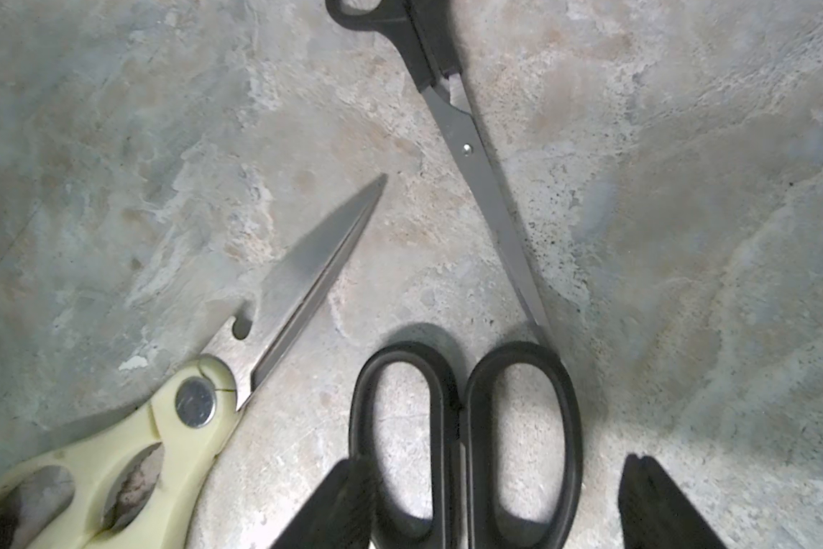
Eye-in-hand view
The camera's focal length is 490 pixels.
- Left or right: which way must the jaws travel to line up with the large black scissors located at (x=410, y=17)?
- Left.
- How far away along the pointing direction is the large black scissors located at (x=410, y=17) from the gripper fingertips?
- Approx. 11.1 cm.
- Need to align with the black-handled scissors located at (x=415, y=545): what's my horizontal and vertical correction?
- Left 2.2 cm; down 6.2 cm.
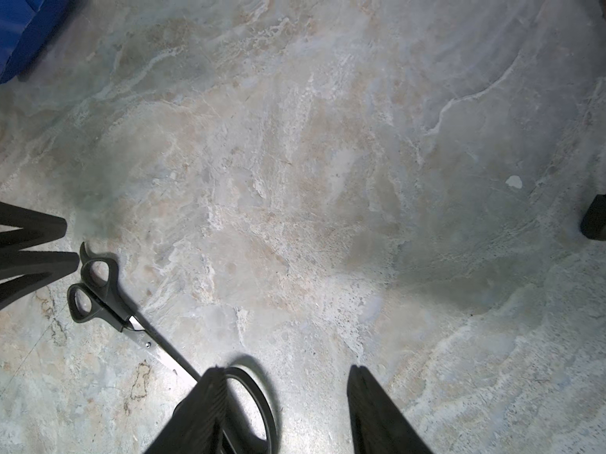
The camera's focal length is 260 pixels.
- Left or right: which way must the jaws travel to line up with the black scissors?
- Left.
- How far away along the pointing direction is the black scissors from the gripper fingertips?
- Approx. 3.4 cm.
